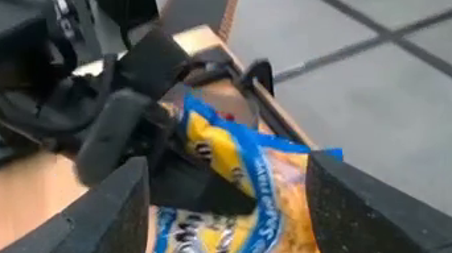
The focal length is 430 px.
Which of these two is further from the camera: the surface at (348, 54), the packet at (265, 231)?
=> The surface at (348, 54) is further.
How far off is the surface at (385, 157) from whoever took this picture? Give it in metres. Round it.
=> I'd say 1.62 metres.
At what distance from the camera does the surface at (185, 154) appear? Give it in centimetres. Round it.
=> It's about 27 centimetres away.
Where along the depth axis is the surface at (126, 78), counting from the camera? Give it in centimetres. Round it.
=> 30 centimetres from the camera.
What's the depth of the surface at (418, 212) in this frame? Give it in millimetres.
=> Roughly 79 millimetres from the viewpoint.
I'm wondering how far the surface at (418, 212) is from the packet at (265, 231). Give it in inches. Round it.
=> About 8 inches apart.
